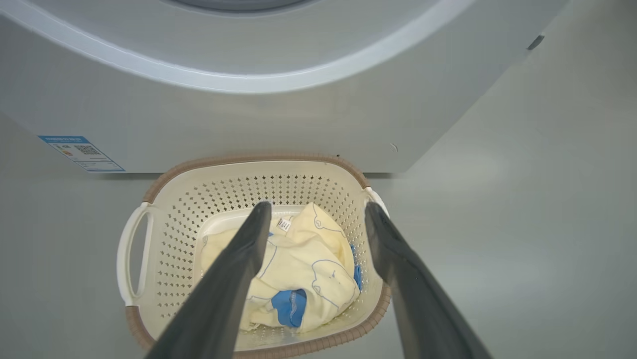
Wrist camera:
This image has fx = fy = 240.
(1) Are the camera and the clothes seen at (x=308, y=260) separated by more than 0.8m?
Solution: No.
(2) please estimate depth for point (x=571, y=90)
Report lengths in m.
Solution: 0.763
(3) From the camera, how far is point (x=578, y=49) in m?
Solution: 0.904
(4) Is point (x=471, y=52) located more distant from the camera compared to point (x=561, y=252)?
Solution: No.
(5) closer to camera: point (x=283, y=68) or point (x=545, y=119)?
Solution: point (x=283, y=68)
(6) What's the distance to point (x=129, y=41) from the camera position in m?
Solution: 0.221
